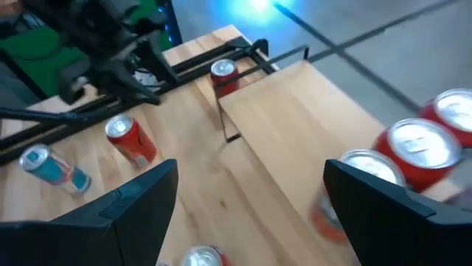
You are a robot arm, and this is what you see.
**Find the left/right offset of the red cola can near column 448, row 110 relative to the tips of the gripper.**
right by 20.1 cm

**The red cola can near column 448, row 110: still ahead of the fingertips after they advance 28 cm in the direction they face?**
no

